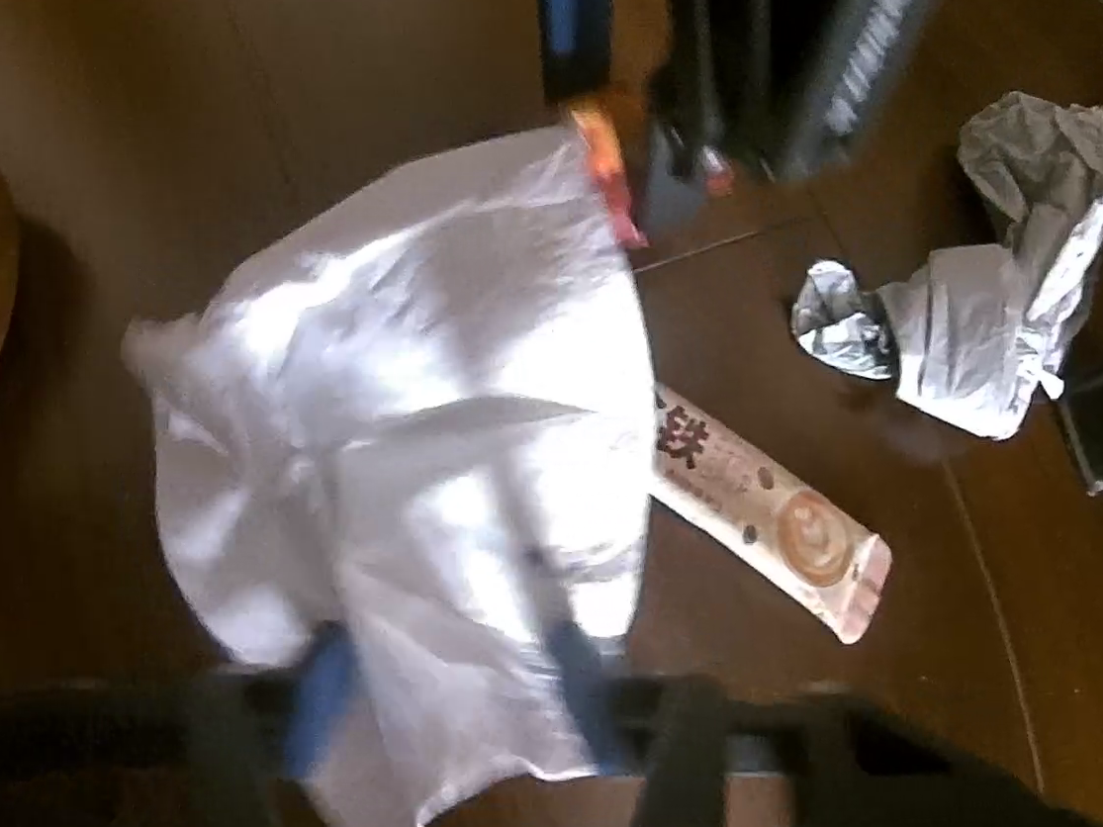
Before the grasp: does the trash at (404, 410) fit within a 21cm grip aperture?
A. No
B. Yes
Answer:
B
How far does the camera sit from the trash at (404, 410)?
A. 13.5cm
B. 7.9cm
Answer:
A
